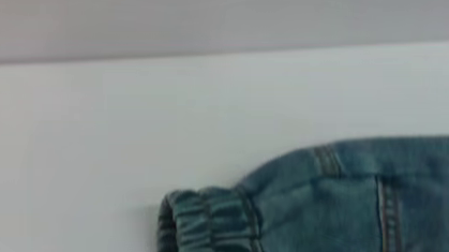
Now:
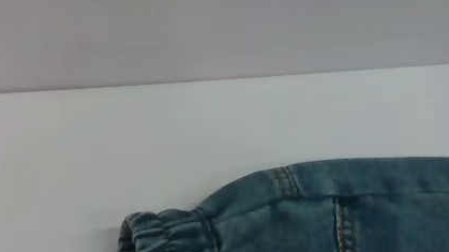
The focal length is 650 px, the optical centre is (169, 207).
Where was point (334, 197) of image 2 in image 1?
[377, 176]
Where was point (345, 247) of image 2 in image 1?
[388, 227]
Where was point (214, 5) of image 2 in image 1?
out of view
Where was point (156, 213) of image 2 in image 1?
[197, 191]
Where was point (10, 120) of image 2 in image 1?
[44, 96]
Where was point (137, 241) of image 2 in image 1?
[178, 219]
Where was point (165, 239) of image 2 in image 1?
[206, 217]
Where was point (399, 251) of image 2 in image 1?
[443, 231]
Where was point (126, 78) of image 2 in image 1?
[161, 54]
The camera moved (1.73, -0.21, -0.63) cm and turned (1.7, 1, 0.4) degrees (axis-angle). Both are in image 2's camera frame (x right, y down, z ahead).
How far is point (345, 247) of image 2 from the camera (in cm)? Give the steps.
Match in image 1: (388, 227)
Lens distortion: small
Without the rotation = (388, 227) rotated by (-1.7, -1, -0.4) degrees = (376, 245)
Shift in x = 376 - 345 = 31 px
Pixels from centre = 376 - 169 = 207 px
Depth = (focal length × move right - pixels from centre × move ahead) / shift = (650 × 1.73 - 207 × (-0.63)) / 31 = (1124.5 - (-130.41)) / 31 = 1254.91 / 31 = 40.5 cm
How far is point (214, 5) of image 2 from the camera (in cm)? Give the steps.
Match in image 1: out of view, so can't triangulate
Depth ≈ 44.1 cm
